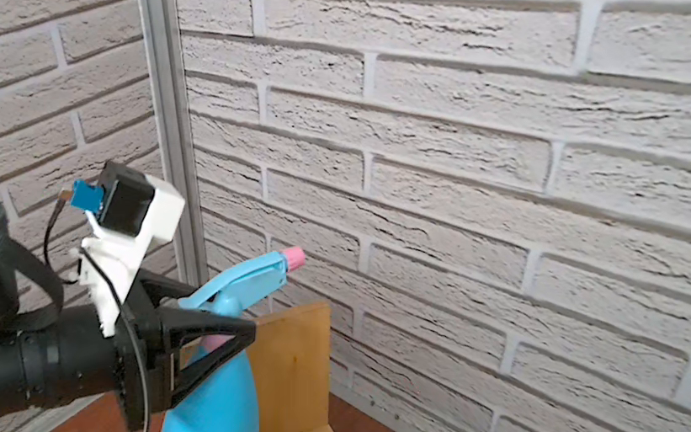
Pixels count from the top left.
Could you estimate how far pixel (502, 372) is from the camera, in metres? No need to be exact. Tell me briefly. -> The z-distance from the camera to pixel (502, 372) is 0.62 m.
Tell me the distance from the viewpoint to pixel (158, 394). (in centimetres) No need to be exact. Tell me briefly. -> Along the camera's viewing axis, pixel (158, 394) is 34 cm out.
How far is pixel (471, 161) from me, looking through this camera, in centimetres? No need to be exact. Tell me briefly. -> In this image, the depth of pixel (471, 161) is roughly 56 cm.
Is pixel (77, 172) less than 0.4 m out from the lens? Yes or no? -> no
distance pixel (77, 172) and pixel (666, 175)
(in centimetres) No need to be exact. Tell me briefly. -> The distance separating pixel (77, 172) and pixel (666, 175) is roughly 59 cm.
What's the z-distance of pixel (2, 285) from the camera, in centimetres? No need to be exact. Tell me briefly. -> Pixel (2, 285) has a depth from the camera of 27 cm.
